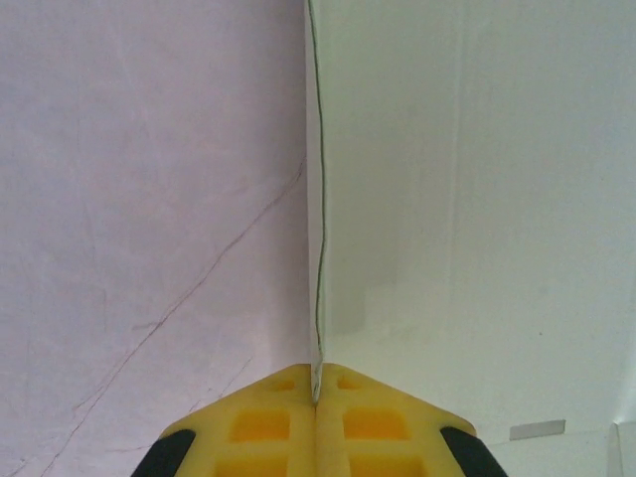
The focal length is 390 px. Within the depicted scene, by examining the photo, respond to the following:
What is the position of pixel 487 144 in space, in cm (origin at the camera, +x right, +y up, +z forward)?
(4.8, 2.6, 10.7)

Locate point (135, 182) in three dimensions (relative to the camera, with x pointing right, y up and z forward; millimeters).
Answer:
(-47, 15, 103)

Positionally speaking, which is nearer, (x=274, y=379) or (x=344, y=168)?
(x=274, y=379)

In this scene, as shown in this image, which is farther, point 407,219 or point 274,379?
point 407,219

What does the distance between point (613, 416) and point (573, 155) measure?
0.09 metres

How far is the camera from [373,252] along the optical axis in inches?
4.30

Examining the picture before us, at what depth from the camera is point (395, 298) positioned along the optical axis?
4.44 inches

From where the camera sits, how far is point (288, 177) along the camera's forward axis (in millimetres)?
106

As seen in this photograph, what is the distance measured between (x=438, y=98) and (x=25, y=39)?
10.4 centimetres

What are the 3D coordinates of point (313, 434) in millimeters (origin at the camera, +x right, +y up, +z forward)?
(0, -31, 62)

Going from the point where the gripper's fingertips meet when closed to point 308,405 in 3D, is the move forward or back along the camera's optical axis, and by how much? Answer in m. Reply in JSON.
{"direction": "back", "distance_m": 0.022}

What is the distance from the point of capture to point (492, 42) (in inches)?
4.01

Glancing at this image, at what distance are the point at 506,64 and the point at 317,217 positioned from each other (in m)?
0.07

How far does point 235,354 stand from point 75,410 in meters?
0.05

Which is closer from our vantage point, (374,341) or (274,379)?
(274,379)

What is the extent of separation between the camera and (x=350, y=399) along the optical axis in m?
0.07

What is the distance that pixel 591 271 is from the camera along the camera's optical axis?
120mm

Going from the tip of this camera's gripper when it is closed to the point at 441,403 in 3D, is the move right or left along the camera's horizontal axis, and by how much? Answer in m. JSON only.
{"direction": "right", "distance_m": 0.040}

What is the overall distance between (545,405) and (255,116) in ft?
0.43

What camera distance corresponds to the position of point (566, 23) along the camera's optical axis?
0.10m

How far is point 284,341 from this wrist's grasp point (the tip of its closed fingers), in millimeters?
26

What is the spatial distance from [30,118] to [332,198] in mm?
79

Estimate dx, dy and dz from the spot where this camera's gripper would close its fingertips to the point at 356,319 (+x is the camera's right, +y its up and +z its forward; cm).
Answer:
(1.2, 1.2, 2.0)

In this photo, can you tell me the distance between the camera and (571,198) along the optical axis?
114 mm

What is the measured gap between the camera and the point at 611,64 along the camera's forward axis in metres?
0.11
